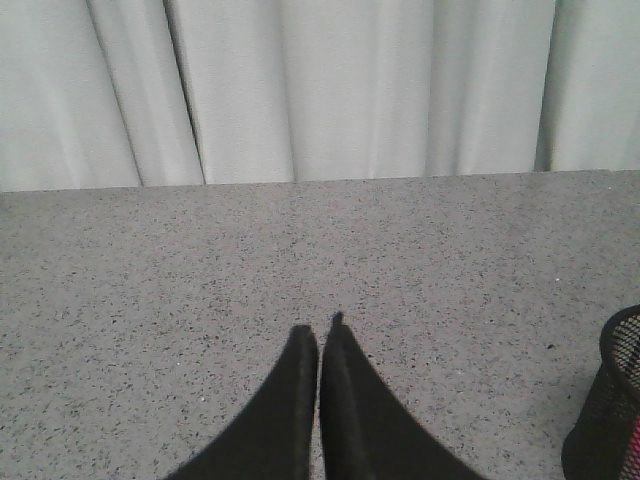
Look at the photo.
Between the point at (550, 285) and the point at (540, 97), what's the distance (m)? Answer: 0.246 meters
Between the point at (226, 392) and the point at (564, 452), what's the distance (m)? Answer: 0.213 meters
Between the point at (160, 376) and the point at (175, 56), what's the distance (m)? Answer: 0.317 meters
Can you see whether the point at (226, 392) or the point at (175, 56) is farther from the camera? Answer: the point at (175, 56)
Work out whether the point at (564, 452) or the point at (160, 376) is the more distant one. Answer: the point at (160, 376)
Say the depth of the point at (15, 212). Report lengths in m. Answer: 0.525 meters
